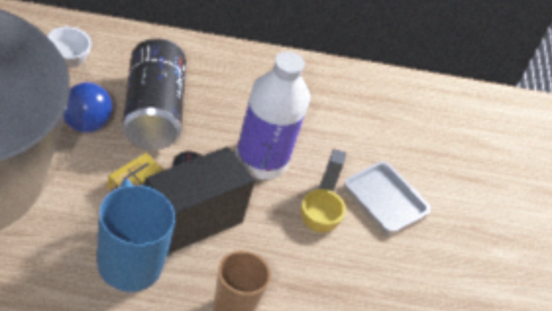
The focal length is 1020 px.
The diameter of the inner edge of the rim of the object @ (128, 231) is 3 inches.
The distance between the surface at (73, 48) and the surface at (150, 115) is 7 inches.
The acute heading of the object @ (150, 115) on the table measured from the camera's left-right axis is 90 degrees.
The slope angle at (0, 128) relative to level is 1 degree.
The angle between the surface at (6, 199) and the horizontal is 80 degrees.
